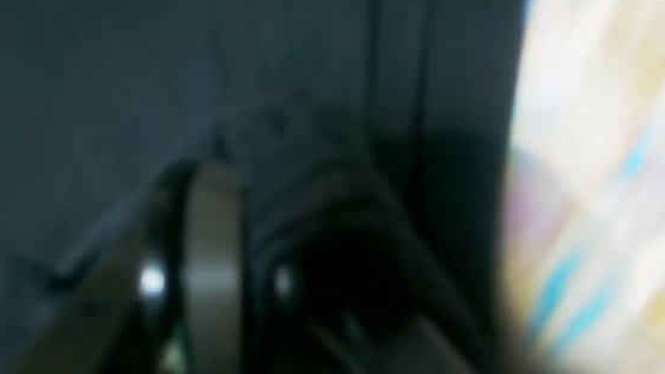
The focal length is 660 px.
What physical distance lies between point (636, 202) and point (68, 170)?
13.4cm

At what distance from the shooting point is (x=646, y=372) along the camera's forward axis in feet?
0.396

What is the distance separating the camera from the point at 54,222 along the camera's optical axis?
0.171 m

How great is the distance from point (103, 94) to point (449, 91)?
0.091m

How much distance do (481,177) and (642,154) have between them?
2.7 cm

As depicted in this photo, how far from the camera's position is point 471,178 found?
127 mm

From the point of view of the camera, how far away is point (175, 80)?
0.162 m

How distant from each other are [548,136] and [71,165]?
118mm

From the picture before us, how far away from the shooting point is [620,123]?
0.128 metres

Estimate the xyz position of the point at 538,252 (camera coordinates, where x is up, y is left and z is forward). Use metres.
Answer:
(-0.013, -0.038, 0.130)

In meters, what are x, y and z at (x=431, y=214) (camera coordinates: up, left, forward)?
(-0.006, -0.018, 0.130)

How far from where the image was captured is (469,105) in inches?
5.10

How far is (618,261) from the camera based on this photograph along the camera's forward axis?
0.125 m

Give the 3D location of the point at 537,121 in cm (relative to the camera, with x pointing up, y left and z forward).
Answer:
(1.2, -3.8, 13.3)

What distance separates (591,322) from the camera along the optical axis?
125 millimetres

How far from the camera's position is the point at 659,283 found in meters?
0.122
